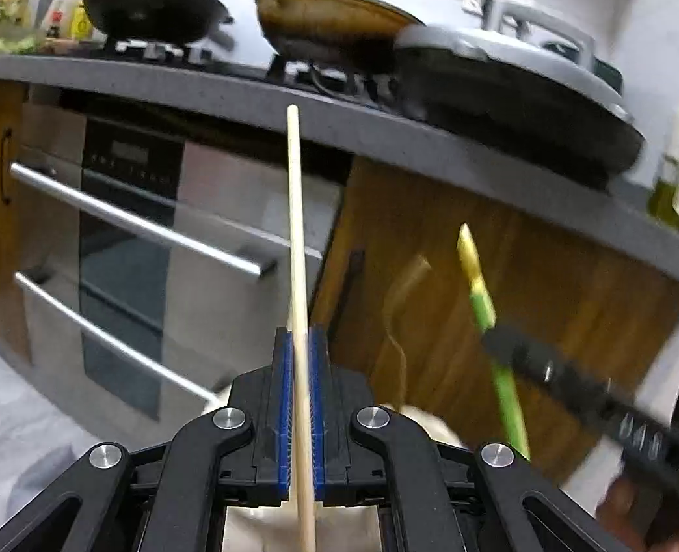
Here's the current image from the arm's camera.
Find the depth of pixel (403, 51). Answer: The depth of pixel (403, 51) is 387 mm.
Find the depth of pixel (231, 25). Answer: The depth of pixel (231, 25) is 888 mm.
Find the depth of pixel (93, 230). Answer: The depth of pixel (93, 230) is 519 mm.
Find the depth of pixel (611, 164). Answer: The depth of pixel (611, 164) is 308 mm.
